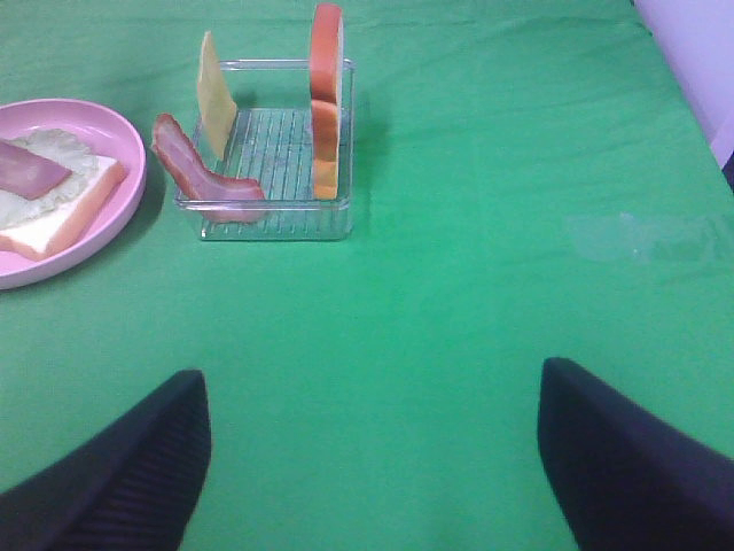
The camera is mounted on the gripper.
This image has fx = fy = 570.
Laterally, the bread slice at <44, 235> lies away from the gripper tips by 0.237 m to the left.
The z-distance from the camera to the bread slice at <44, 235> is 0.437 m.
